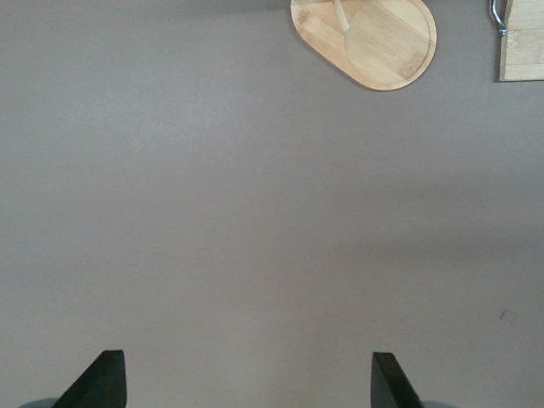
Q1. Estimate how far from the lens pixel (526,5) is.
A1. The camera is 0.573 meters from pixel (526,5).

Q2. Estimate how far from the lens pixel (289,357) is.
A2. The camera is 0.687 meters from pixel (289,357).

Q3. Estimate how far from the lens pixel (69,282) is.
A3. The camera is 0.690 meters from pixel (69,282).

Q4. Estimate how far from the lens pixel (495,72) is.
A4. The camera is 0.603 meters from pixel (495,72).

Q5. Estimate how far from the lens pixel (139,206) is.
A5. The camera is 0.664 meters from pixel (139,206).

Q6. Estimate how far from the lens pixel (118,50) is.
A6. The camera is 0.631 meters from pixel (118,50).

